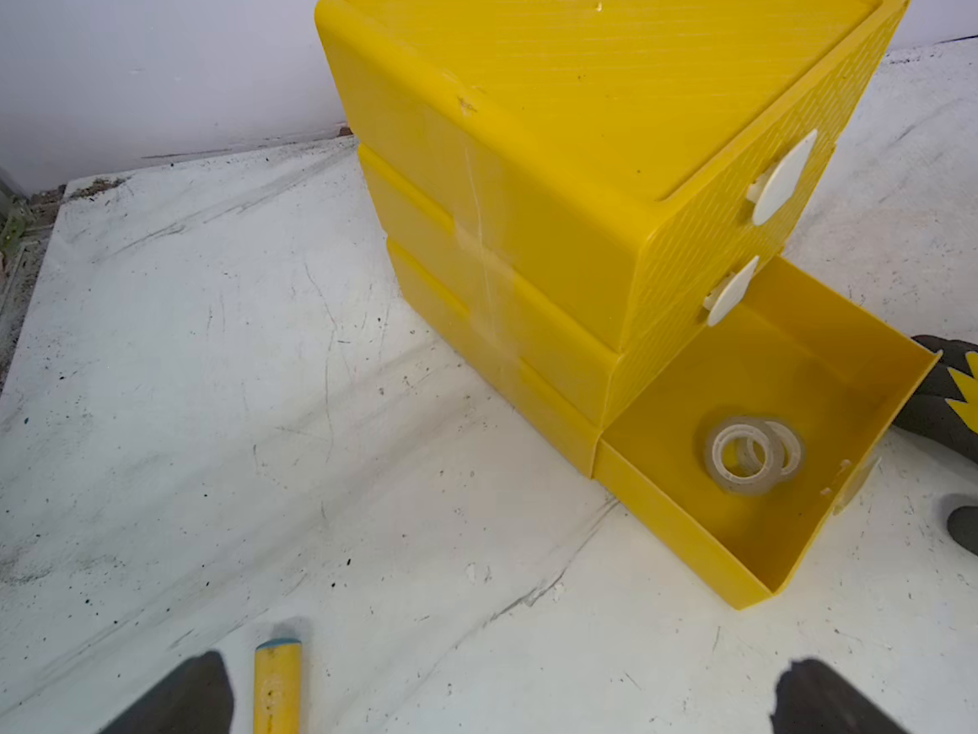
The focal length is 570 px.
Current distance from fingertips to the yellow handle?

277 mm

